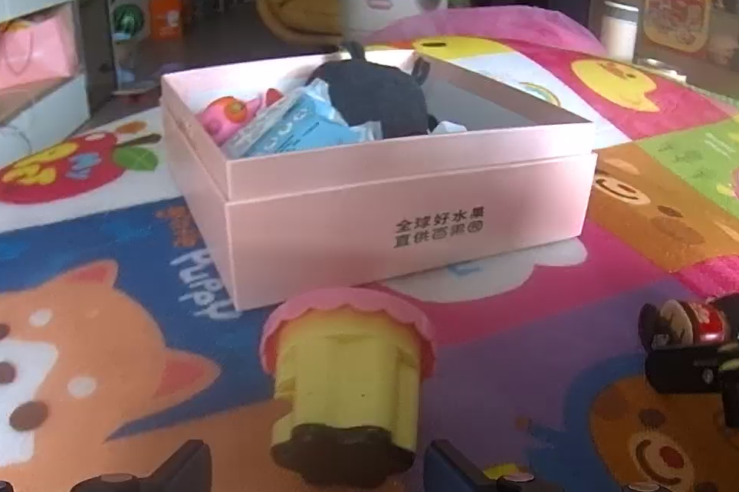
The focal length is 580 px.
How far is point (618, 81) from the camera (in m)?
0.55
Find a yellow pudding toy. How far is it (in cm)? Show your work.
Location: (346, 389)
Endpoints: (274, 391), (419, 399)
Apparent size = sqrt((419 - 274)**2 + (399 - 391)**2) = 145 px
True size ~ 3.9 cm
Distance = focal length * true size / apparent size = 580 * 3.9 / 145 = 15.6 cm
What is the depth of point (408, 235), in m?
0.26
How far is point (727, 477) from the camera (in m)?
0.16
